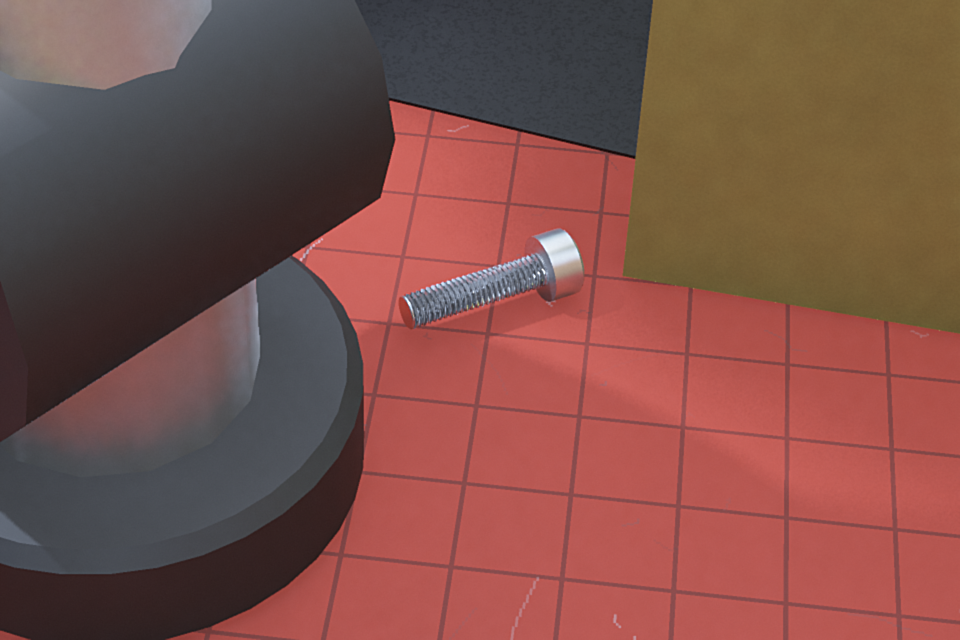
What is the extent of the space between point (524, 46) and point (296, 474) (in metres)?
0.224

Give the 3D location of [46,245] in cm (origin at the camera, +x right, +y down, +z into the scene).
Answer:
(-8.4, -1.4, 39.5)

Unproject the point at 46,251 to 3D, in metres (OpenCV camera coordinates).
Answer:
(-0.084, -0.013, 0.395)

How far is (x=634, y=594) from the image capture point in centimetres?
49.9

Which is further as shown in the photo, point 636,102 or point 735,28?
point 636,102

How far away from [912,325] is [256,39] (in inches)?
8.99

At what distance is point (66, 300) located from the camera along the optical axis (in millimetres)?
402

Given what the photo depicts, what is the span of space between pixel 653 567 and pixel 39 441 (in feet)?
0.501

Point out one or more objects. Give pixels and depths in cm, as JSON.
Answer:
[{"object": "bolt", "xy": [537, 271], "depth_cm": 56.3}]

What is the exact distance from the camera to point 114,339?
421 millimetres

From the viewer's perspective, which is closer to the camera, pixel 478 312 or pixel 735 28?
pixel 735 28

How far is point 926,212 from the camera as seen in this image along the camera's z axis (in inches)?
21.25

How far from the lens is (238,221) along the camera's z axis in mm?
429

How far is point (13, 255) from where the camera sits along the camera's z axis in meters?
0.391

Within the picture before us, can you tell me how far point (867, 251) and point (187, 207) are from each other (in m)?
0.214

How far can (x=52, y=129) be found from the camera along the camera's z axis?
0.397 m

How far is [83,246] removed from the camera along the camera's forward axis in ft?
1.315

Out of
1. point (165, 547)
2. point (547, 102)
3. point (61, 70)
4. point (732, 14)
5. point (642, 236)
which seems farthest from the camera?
point (547, 102)
